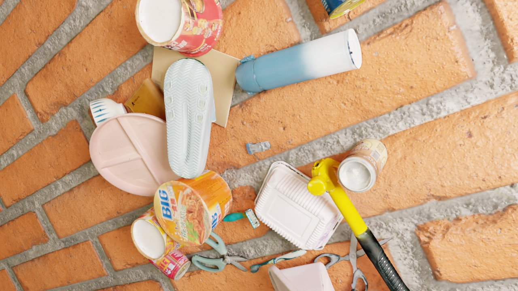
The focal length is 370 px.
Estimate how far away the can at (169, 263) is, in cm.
95.3
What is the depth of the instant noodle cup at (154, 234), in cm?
89.6
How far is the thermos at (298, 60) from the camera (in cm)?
63.8
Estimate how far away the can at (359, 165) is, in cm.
60.4
